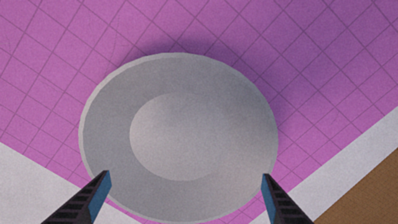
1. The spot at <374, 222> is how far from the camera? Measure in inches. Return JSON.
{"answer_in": 49.0}
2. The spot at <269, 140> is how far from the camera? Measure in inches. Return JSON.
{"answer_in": 7.0}
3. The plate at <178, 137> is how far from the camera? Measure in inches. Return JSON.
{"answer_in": 7.7}
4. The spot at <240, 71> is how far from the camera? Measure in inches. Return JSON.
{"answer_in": 7.0}
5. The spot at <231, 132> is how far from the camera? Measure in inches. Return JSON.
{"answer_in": 7.6}
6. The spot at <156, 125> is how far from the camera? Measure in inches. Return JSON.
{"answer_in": 7.5}
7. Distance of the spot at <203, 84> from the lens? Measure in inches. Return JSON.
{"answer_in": 6.7}
